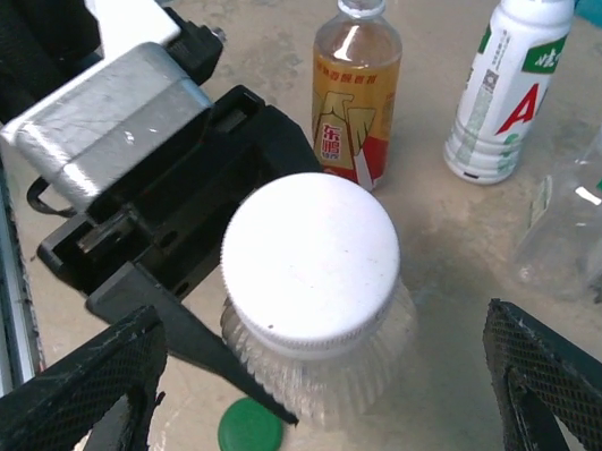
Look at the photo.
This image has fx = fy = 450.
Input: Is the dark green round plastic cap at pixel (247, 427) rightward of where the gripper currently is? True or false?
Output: False.
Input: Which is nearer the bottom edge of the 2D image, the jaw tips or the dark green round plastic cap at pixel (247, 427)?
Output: The dark green round plastic cap at pixel (247, 427).
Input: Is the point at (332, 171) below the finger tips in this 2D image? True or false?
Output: False.
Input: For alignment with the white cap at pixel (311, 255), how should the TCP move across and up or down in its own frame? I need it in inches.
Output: left 0.1 and up 0.6
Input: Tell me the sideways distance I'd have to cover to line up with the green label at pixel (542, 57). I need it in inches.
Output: right 5.9
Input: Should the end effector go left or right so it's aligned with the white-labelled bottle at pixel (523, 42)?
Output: right
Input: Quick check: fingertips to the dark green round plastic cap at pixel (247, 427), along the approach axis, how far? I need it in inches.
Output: 4.1
